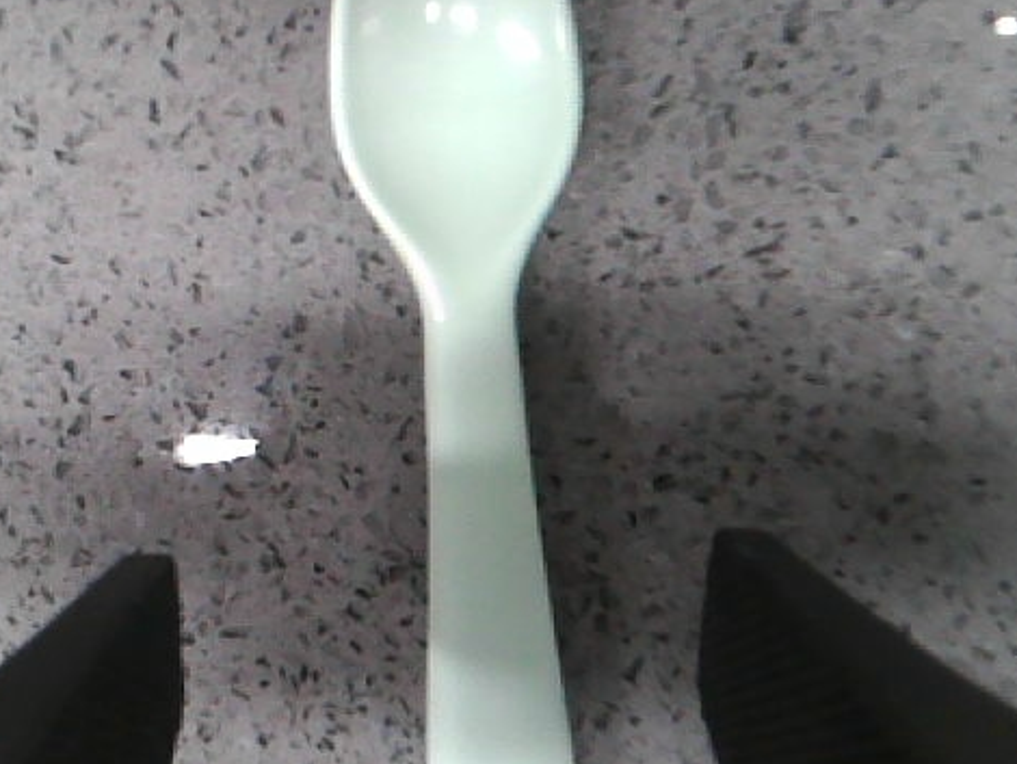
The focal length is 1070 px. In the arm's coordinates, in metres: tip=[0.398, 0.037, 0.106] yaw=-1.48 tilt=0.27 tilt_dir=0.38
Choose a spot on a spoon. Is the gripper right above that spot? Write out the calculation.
Spoon: pixel (453, 33)
Going straight down, the gripper lands at: (448, 544)
Offset right in the image ≈ 0.000 m
Offset up in the image ≈ 0.067 m
Image right, in the arm's axes = (cos(yaw), sin(yaw)) = (cos(-1.48), sin(-1.48)) = (0.091, -0.996)
Image up, in the arm's axes = (-sin(yaw), cos(yaw)) = (0.996, 0.091)
Move = offset right × image right + offset up × image up = 0.000 × (0.091, -0.996) + 0.067 × (0.996, 0.091) = (0.067, 0.006) m
Goal = tip + move = (0.398, 0.037) + (0.067, 0.006) = (0.465, 0.043) m
Distance to move = √(0.067² + 0.006²) = 0.067 m
Lined up (within 0.02 m)? 0.067 ≥ 0.02, so no
